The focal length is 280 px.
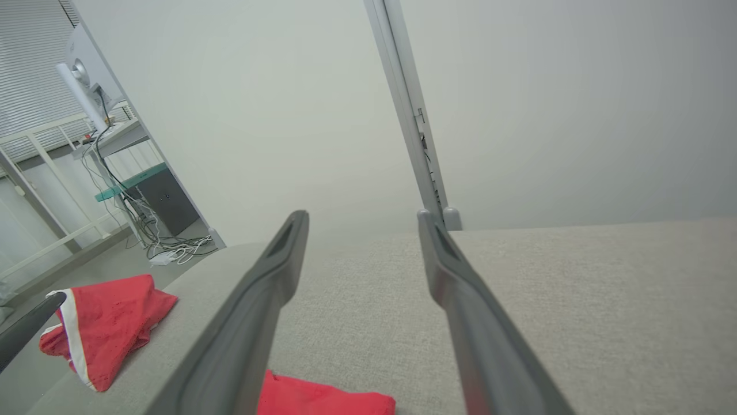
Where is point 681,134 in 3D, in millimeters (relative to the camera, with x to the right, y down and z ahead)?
(546, -123, 463)

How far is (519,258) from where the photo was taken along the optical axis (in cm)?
33.5

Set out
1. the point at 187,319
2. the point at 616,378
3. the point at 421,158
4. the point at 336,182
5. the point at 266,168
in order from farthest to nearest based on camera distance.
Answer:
the point at 266,168 > the point at 336,182 > the point at 421,158 > the point at 187,319 > the point at 616,378

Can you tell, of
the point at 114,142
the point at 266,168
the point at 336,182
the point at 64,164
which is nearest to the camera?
the point at 336,182

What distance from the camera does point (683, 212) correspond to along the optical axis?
0.520m

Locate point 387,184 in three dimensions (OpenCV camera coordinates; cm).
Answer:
(5.5, -5.7, 76.7)

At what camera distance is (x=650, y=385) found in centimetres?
18.0

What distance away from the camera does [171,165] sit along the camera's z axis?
1127mm

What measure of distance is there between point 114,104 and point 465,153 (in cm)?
180.9

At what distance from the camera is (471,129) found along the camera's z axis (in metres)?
0.607

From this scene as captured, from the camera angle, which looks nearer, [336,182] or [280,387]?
[280,387]

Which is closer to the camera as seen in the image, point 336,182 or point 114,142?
point 336,182

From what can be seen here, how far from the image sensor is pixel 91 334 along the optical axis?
38.6 cm

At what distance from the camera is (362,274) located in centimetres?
39.8

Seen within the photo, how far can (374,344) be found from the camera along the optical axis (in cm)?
28.3

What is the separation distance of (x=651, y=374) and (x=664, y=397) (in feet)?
0.054

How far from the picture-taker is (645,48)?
429 mm

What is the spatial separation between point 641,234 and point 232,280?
604mm

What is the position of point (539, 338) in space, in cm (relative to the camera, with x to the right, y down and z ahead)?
(14.6, 11.4, 23.6)

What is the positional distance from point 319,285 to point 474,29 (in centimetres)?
52.4

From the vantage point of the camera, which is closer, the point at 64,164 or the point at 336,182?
the point at 336,182

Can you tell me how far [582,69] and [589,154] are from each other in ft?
0.534

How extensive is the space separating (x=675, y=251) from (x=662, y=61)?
355mm
